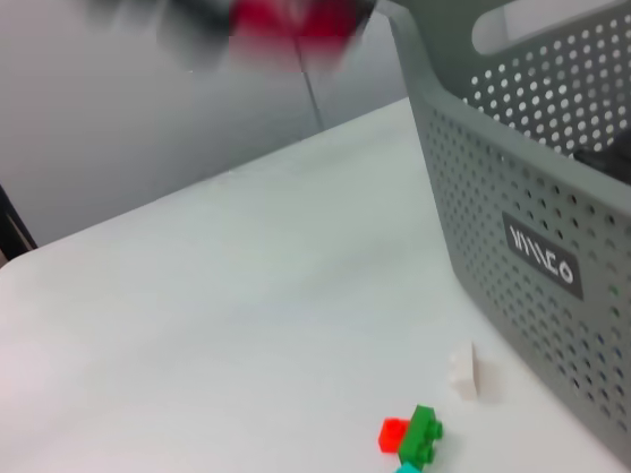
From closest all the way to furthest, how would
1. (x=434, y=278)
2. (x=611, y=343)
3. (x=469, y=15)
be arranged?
(x=611, y=343) < (x=469, y=15) < (x=434, y=278)

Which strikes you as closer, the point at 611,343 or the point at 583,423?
the point at 611,343

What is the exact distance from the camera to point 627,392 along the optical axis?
271mm

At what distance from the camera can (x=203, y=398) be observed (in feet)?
1.433

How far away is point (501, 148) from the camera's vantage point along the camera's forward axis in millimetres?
272

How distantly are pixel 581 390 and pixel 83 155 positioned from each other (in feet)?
2.073

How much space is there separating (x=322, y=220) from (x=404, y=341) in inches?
7.25

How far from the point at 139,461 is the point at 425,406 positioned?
0.174m

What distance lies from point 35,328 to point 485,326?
0.370 metres

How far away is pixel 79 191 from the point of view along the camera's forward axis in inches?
31.80

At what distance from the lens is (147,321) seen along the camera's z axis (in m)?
0.531

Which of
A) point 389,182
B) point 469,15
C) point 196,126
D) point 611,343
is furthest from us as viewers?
point 196,126

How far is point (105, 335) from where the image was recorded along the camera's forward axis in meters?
0.533

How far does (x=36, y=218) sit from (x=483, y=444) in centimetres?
64.3

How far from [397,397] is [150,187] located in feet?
1.693

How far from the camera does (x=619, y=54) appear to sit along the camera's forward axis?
1.481 feet

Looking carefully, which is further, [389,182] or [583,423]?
[389,182]

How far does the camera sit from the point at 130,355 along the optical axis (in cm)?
50.0

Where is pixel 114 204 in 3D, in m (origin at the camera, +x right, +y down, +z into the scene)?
(-0.240, -0.039, 0.822)

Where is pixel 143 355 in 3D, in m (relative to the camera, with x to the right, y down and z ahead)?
(-0.124, 0.086, 0.495)

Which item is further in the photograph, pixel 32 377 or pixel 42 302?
pixel 42 302

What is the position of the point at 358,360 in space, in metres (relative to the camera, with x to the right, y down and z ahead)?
(0.027, 0.077, 0.424)

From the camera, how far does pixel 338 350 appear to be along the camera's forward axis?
438mm
